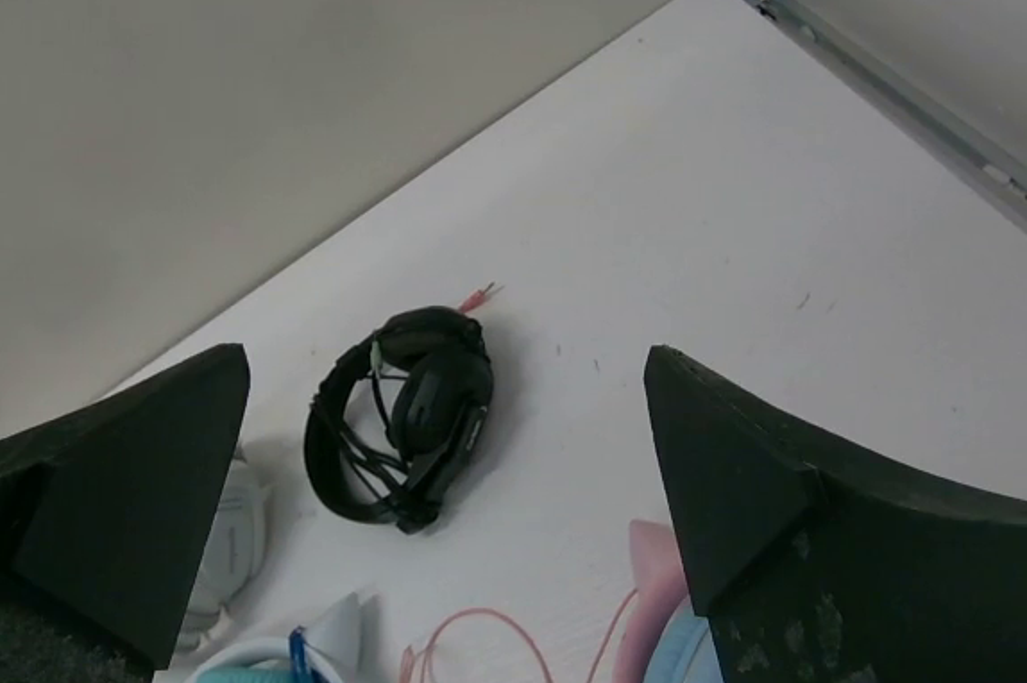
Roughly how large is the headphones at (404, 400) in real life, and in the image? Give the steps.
Actual span: about 17.7 cm
Edges: (347, 517), (450, 310)
Span in pixels = sqrt((450 - 347)^2 + (517 - 310)^2) = 231 px
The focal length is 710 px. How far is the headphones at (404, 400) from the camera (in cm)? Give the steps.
Depth = focal length * actual span / span in pixels = 710 * 17.7 / 231 = 54.4 cm
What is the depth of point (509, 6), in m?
0.654
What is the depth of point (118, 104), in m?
0.626
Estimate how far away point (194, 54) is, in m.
0.611
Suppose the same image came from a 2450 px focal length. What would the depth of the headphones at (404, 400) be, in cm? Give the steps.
Depth = focal length * actual span / span in pixels = 2450 * 17.7 / 231 = 187.7 cm
